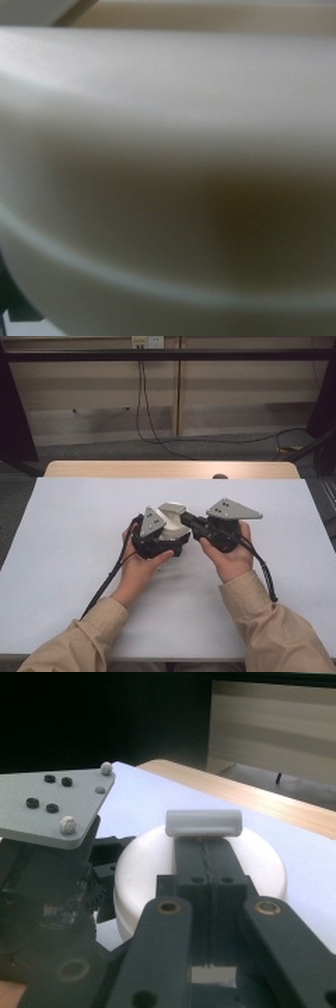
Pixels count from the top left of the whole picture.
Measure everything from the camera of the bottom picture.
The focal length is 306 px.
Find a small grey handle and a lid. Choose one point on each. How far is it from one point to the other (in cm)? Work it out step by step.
Small grey handle: pixel (204, 822), depth ≈ 11.2 cm
Lid: pixel (254, 856), depth ≈ 13.2 cm
Difference across the image ≈ 2.7 cm
Depth difference = 13.2 - 11.2 = 2.0 cm
Total distance = sqrt(difference across the image^2 + depth difference^2) = sqrt(2.7^2 + 2.0^2) = 3.4 cm
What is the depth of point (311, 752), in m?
1.328
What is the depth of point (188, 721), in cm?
120.2
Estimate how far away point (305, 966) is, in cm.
5.1
